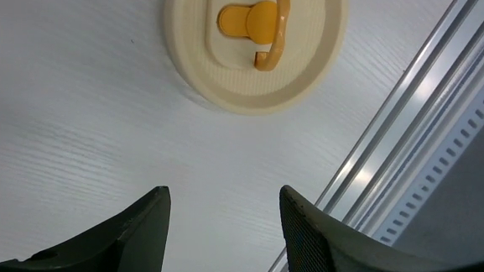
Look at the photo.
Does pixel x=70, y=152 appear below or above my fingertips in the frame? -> above
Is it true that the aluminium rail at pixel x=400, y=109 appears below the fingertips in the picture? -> no
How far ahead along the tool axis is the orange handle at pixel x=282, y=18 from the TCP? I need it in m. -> 0.093
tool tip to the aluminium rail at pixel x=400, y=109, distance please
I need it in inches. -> 8.4
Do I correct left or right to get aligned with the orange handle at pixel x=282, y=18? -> right
